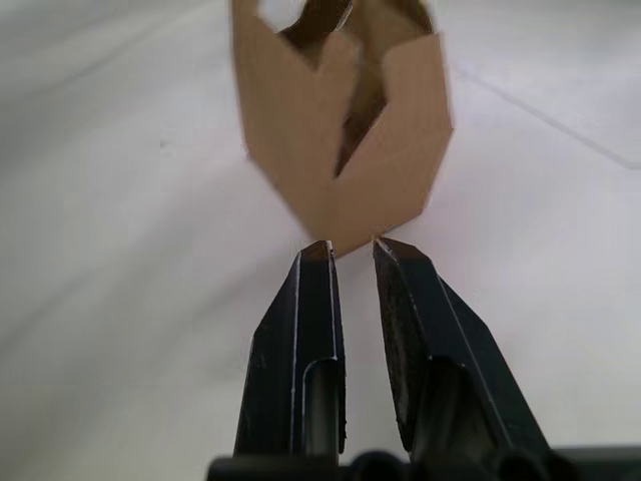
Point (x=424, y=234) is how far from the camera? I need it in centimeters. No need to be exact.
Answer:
The camera is 19 cm from point (x=424, y=234).
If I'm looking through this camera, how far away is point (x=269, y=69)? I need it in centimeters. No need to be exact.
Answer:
Looks like 16 cm.
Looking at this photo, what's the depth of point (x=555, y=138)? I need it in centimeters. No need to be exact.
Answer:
Roughly 23 cm.
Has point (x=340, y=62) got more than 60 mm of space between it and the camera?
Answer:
Yes
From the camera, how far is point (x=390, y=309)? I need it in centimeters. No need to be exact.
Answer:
It's about 8 cm away.
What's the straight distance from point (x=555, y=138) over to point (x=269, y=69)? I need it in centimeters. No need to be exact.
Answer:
Estimated: 18 cm.
